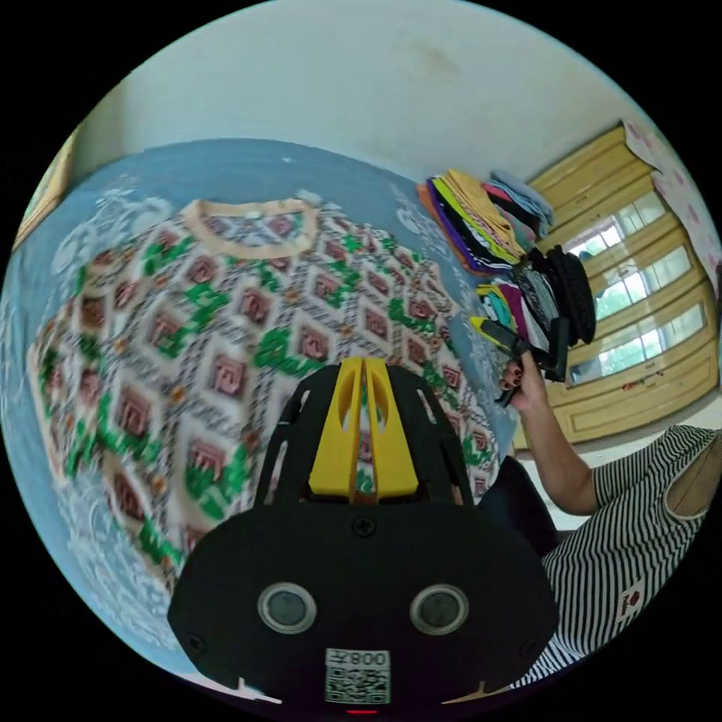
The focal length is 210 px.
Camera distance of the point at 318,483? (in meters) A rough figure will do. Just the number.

0.06

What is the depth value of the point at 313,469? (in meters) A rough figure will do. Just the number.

0.07

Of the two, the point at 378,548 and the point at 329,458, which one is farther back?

point at 329,458

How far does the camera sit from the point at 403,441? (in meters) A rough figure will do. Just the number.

0.08

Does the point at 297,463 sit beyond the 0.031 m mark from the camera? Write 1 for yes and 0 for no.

1

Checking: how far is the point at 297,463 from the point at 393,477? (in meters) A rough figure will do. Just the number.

0.03

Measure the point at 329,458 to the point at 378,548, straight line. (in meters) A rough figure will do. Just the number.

0.04

